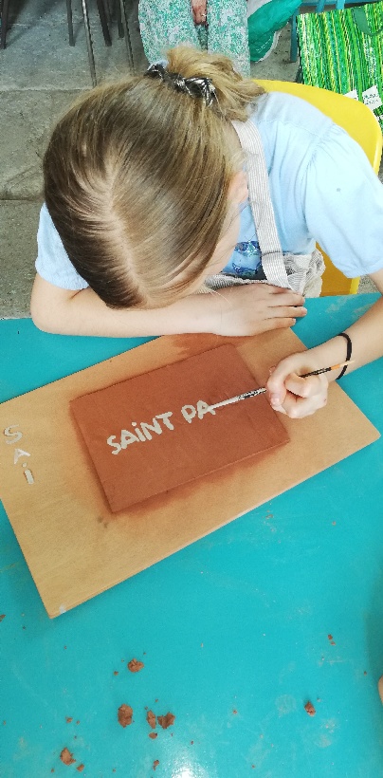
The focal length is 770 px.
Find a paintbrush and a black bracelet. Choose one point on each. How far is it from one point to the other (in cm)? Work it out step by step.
Paintbrush: pixel (264, 390), depth: about 75.1 cm
Black bracelet: pixel (347, 354), depth: about 76.8 cm
Offset in the image plane: about 9.1 cm
Depth offset = 76.8 - 75.1 = 1.7 cm
Total distance = sqrt(offset in the image plane^2 + depth offset^2) = sqrt(9.1^2 + 1.7^2) = 9.3 cm
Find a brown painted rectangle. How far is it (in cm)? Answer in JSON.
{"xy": [173, 426], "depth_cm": 72.9}
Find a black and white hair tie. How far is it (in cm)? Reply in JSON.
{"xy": [184, 83], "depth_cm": 66.4}
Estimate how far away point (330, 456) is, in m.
0.709
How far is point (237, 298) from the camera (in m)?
0.839
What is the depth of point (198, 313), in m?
0.818
